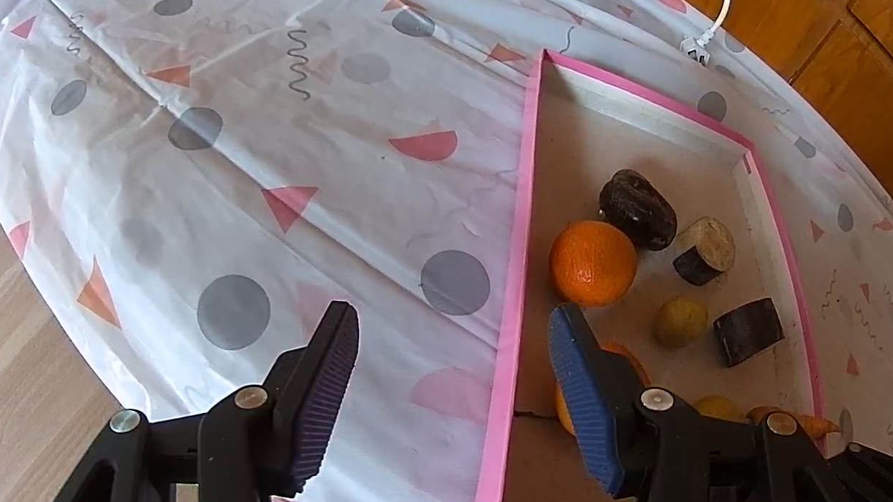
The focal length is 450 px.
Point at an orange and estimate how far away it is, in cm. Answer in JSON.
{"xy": [593, 257], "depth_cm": 17.3}
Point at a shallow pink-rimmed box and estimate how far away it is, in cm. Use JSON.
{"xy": [590, 123], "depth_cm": 28.1}
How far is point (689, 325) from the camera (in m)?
0.179
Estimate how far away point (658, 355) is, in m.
0.189
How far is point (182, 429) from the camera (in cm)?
6.4
